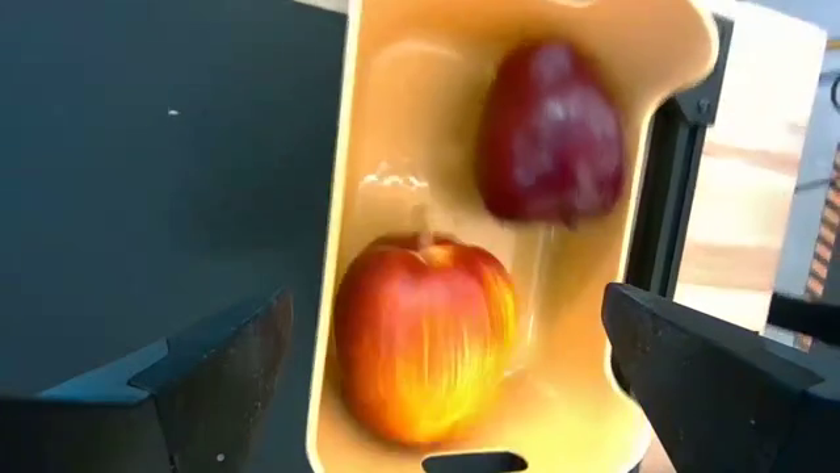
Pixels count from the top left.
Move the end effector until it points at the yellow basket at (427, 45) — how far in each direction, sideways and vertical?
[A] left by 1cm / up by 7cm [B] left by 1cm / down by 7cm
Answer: [A]
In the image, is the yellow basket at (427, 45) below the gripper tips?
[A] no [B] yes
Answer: [A]
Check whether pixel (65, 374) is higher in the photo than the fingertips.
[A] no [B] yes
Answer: [A]
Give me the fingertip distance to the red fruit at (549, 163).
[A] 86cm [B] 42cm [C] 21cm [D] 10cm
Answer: [D]
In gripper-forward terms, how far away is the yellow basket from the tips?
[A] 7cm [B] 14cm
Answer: [B]
